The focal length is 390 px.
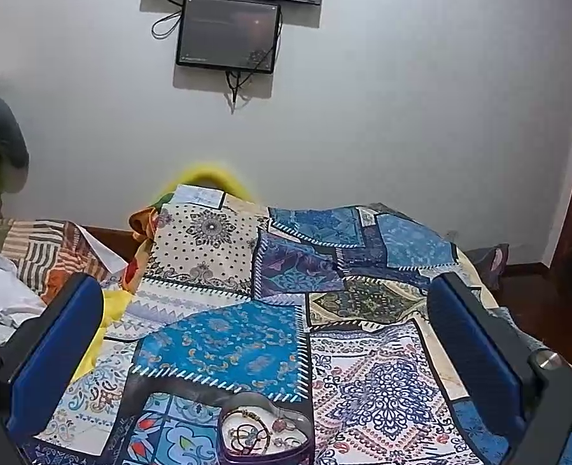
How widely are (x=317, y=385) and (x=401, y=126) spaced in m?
1.471

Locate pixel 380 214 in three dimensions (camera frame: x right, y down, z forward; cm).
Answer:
(27.0, -4.5, 109.4)

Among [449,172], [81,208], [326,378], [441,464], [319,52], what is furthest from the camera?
[449,172]

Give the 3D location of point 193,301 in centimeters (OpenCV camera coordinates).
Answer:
(-17.1, 13.4, 71.9)

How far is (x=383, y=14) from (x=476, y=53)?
53.4cm

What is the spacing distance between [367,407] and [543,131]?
6.871 feet

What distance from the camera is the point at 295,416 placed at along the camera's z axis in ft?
1.286

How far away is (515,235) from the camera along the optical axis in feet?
6.737

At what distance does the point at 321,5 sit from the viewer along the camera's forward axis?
4.713 ft

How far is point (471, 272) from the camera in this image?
3.012 feet

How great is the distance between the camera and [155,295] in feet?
2.354

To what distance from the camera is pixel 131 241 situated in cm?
105.3

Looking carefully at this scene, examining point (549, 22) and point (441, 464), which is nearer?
point (441, 464)

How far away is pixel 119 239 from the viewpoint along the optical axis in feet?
3.466

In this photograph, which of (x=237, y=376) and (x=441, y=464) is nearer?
(x=441, y=464)

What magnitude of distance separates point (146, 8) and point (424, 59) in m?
1.253

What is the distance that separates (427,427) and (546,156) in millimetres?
2127

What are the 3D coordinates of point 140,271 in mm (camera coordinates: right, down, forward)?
(-313, 92, 809)

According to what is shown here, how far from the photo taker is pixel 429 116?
1692 millimetres

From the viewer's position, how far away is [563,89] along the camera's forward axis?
1.738m

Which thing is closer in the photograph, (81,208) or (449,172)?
(81,208)

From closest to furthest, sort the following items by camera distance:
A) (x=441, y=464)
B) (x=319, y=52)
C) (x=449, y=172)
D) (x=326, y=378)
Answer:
(x=441, y=464) → (x=326, y=378) → (x=319, y=52) → (x=449, y=172)

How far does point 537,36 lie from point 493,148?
69.5 centimetres
